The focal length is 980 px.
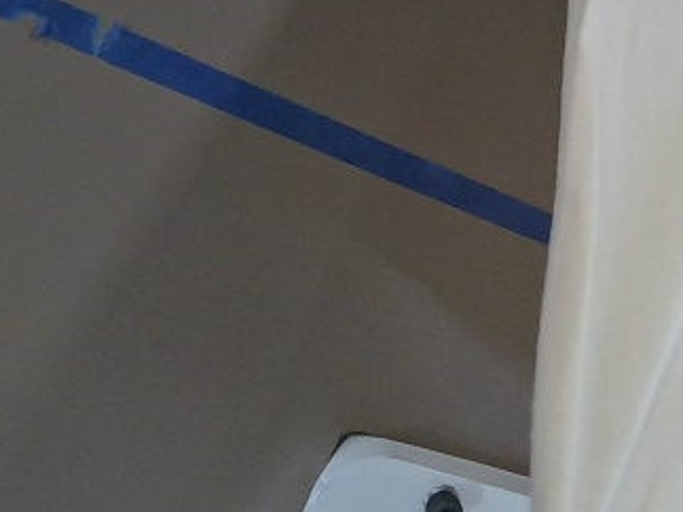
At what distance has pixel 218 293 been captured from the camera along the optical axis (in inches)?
11.64

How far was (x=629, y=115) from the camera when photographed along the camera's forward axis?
0.212 metres

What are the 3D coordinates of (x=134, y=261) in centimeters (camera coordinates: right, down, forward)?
(-5.8, 0.1, 28.8)

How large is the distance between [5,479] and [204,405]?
0.058 m

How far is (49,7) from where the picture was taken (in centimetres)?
26.0

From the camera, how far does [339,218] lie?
0.296 metres

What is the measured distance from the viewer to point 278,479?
31.9 centimetres

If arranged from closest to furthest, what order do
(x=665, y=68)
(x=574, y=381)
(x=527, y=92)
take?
(x=574, y=381) < (x=665, y=68) < (x=527, y=92)

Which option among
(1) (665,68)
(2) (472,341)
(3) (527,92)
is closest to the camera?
(1) (665,68)

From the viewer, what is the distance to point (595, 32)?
0.209m

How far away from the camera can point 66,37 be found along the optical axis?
263mm

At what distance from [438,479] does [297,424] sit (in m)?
0.051

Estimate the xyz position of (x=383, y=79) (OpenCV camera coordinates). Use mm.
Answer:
(12, -51, 285)

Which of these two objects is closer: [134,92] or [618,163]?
[618,163]

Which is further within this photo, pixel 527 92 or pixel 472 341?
pixel 472 341

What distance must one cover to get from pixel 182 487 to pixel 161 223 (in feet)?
0.275

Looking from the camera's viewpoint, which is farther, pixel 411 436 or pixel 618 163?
pixel 411 436

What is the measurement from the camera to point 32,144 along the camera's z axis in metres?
0.273

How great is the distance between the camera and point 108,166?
27.9 cm

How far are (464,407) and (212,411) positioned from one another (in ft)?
0.261

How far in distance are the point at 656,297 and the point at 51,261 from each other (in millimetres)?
164

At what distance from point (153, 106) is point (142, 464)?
4.24 inches

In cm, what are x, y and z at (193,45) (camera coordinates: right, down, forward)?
(-4.0, -5.8, 27.2)
